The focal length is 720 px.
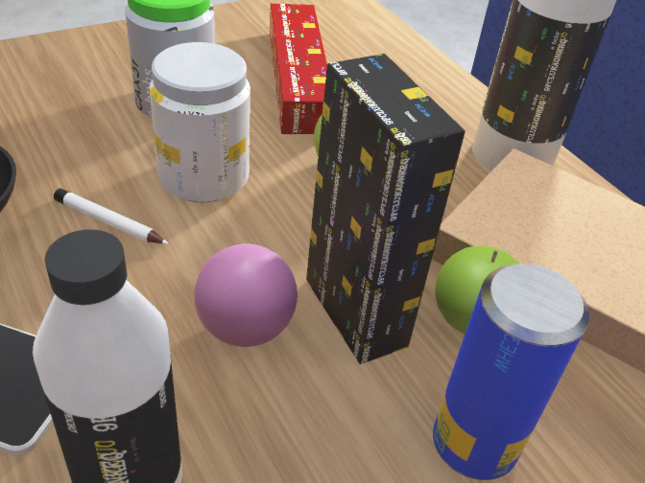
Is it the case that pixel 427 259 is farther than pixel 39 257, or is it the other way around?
pixel 39 257

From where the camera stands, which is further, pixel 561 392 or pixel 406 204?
pixel 561 392

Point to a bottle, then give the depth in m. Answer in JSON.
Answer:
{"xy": [107, 367], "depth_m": 0.299}

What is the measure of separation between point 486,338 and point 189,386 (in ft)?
0.651

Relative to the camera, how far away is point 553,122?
23.62 inches

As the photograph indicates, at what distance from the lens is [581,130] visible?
39.15 inches

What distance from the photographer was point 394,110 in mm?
375

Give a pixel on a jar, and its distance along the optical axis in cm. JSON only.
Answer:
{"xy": [201, 121], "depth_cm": 52.2}

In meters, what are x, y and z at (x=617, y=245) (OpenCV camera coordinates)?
(0.220, 0.003, 0.536)

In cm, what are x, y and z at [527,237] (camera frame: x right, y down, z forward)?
(15.2, -0.3, 53.4)

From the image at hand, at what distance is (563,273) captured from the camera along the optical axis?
0.509 m

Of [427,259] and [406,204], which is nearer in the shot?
[406,204]

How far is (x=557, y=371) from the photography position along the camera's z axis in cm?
35.2

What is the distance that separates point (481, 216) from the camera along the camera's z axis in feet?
1.797

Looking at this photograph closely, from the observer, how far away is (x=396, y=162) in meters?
0.363

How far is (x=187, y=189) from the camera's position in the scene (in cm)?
56.6

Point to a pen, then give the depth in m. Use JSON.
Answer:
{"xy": [107, 217], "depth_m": 0.547}

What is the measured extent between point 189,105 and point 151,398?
25.8 centimetres

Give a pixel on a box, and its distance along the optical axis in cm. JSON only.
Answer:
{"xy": [602, 253], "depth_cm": 52.8}

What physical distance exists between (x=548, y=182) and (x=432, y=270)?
0.129 metres

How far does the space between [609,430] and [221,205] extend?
32.8 centimetres
